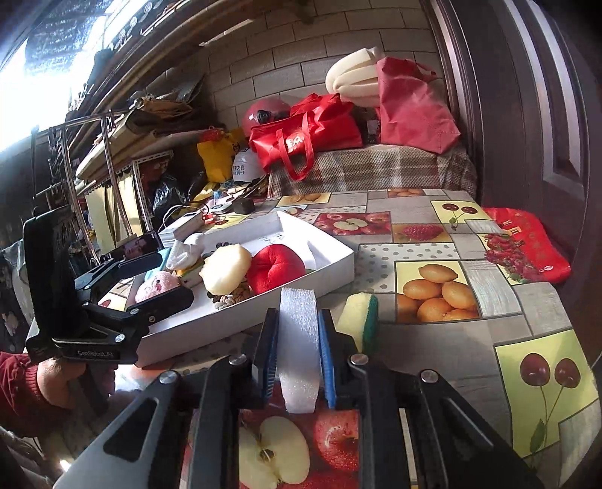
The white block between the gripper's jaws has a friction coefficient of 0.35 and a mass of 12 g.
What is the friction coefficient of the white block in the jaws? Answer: 0.35
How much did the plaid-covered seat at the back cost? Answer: The photo gives no way to tell what it cost.
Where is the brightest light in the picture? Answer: At the upper left
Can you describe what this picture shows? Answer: A black gripper holds a white block over a table with a fruit-patterned cover, near a white tray of assorted items, with red bags and cluttered shelves behind.
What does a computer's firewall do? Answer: Filters network traffic
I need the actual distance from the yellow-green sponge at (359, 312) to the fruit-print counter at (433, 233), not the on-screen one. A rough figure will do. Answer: 259 mm
